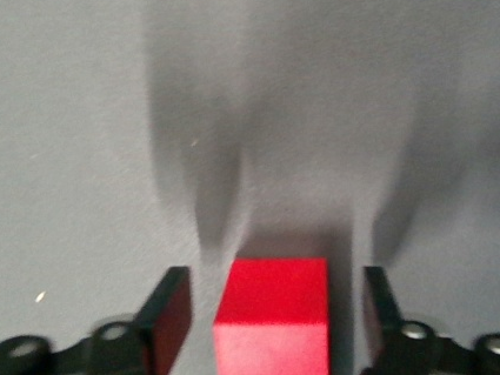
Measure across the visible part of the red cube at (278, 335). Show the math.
Physical size ≈ 3.4 cm
Endpoints: (214, 335), (328, 335)
Size in pixels = 328 - 214 = 114 px
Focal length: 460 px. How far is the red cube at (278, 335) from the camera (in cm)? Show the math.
Distance = focal length · physical size / size in pixels = 460 · 3.4 / 114 = 13.7 cm
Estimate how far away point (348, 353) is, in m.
0.175
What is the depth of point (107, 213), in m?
0.162
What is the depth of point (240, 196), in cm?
15.7
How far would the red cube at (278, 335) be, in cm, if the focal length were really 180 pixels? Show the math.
Distance = focal length · physical size / size in pixels = 180 · 3.4 / 114 = 5.4 cm
